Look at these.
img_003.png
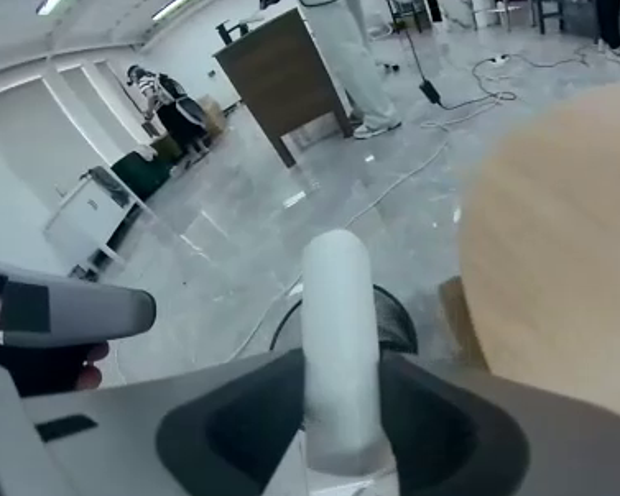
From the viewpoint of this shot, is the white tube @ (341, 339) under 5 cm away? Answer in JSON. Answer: {"result": false}
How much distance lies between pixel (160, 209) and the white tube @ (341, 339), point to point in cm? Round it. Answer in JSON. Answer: {"result_cm": 280}
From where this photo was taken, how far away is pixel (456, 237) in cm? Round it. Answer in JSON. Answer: {"result_cm": 62}
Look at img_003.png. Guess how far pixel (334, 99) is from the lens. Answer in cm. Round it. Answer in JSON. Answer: {"result_cm": 116}
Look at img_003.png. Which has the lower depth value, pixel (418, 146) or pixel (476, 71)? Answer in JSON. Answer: {"result": "pixel (418, 146)"}
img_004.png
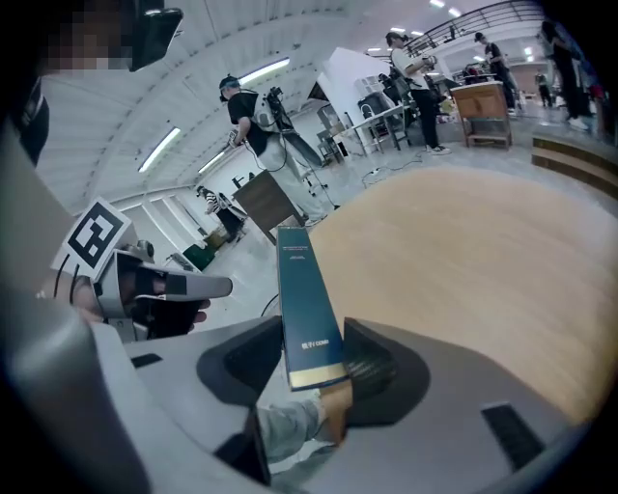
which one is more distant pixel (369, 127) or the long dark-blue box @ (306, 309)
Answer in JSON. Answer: {"result": "pixel (369, 127)"}
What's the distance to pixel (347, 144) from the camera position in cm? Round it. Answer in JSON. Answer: {"result_cm": 312}
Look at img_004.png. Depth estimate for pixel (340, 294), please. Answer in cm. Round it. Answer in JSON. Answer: {"result_cm": 20}
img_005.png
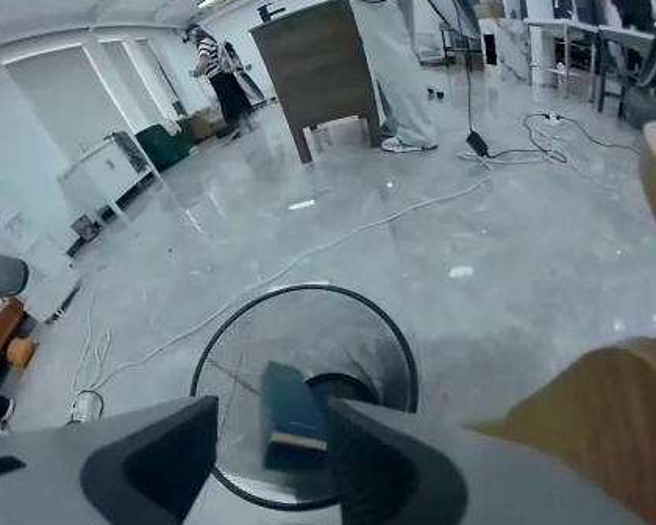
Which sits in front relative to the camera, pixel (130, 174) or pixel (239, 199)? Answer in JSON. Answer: {"result": "pixel (239, 199)"}
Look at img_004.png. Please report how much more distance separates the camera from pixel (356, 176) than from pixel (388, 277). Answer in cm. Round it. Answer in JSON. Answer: {"result_cm": 191}
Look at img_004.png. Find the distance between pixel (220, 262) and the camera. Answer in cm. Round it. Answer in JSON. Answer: {"result_cm": 253}
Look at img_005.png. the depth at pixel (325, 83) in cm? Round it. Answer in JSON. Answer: {"result_cm": 98}
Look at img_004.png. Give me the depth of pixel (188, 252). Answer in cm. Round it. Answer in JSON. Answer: {"result_cm": 273}
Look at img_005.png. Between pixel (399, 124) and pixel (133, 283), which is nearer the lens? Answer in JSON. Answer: {"result": "pixel (133, 283)"}
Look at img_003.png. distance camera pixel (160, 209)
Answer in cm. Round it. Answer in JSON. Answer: {"result_cm": 239}
